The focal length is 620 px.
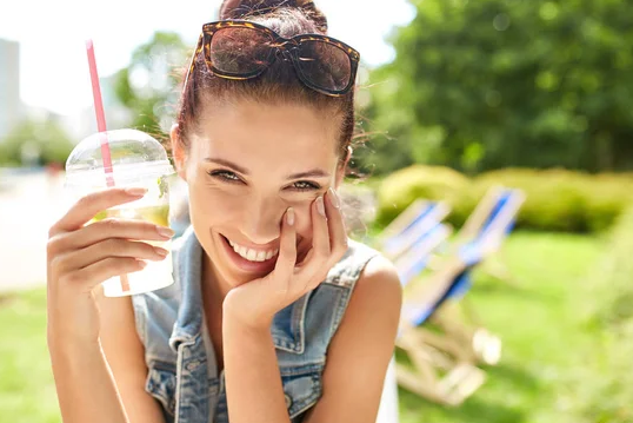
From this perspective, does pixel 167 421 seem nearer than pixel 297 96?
No

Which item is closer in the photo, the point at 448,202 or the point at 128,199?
the point at 128,199

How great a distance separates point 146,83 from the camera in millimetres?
36461

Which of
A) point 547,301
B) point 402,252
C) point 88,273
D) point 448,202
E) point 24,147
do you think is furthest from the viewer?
point 24,147

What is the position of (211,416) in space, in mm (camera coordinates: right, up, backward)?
(-291, -566, -1715)

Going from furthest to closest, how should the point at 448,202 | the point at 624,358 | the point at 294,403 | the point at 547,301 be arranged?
the point at 448,202 → the point at 547,301 → the point at 624,358 → the point at 294,403

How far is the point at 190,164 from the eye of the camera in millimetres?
1572

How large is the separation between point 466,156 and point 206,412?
26555mm

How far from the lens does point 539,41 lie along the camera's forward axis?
2326 centimetres

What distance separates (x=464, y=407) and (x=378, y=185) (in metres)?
12.6

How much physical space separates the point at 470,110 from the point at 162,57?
2352 centimetres

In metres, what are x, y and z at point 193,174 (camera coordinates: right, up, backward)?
(-0.30, 0.09, -1.53)

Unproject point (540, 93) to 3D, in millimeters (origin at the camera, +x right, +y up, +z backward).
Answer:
(8921, 4683, -24708)

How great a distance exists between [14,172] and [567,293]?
64.1 m

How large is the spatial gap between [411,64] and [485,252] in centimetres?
1957

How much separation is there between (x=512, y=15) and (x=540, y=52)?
71.7 inches

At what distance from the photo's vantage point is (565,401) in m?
3.06

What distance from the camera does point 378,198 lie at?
15186mm

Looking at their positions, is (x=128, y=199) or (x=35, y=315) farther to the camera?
(x=35, y=315)

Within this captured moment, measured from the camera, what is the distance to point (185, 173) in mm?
1662

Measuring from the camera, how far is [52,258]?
4.21ft

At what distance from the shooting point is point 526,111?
24925 mm

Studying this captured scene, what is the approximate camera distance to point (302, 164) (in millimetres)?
1448
